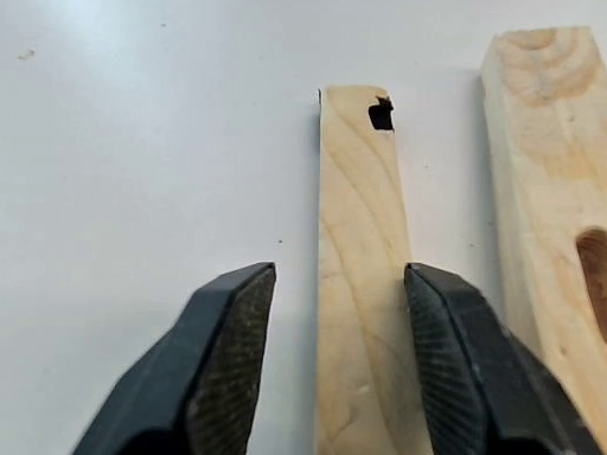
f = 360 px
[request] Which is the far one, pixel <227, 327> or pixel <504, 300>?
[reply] pixel <504, 300>
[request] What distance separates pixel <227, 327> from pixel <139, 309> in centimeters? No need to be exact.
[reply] roughly 5 centimetres
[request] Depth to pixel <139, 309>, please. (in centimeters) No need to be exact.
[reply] roughly 11 centimetres
